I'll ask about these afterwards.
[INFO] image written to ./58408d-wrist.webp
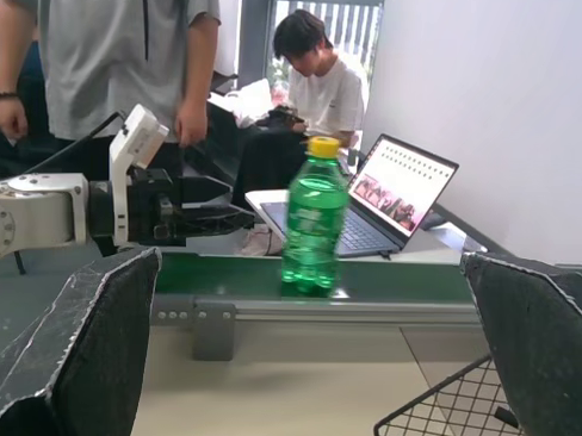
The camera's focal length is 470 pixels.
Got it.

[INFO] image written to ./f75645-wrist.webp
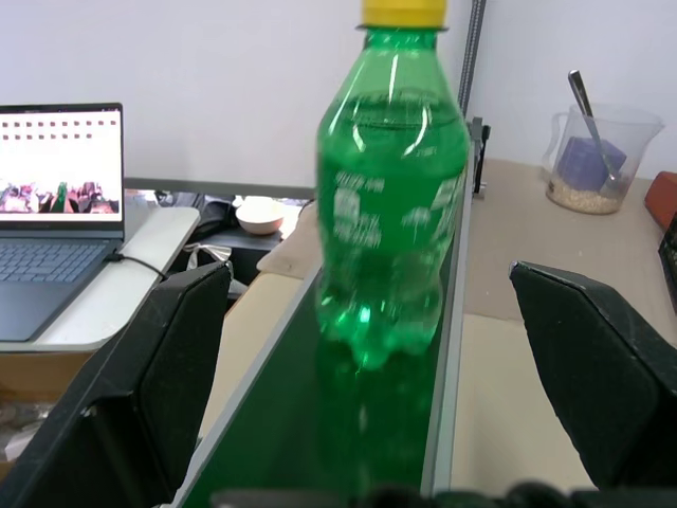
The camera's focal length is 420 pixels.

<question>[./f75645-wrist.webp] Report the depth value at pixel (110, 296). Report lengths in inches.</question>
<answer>23.6 inches</answer>
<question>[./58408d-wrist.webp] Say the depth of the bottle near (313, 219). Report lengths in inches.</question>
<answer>18.4 inches</answer>
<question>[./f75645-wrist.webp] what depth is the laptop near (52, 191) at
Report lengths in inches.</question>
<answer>28.6 inches</answer>
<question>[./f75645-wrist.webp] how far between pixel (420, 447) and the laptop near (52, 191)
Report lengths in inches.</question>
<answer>31.5 inches</answer>
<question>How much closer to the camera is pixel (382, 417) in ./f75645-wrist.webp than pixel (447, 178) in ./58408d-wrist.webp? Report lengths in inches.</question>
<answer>36.4 inches</answer>
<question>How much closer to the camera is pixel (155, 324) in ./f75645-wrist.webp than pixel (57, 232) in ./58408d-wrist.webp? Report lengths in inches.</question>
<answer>12.3 inches</answer>
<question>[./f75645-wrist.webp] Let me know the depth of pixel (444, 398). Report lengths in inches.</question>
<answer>6.9 inches</answer>
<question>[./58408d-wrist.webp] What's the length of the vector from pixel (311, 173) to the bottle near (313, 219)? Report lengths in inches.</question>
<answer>1.9 inches</answer>
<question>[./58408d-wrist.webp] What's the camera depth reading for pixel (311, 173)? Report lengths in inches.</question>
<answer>18.8 inches</answer>
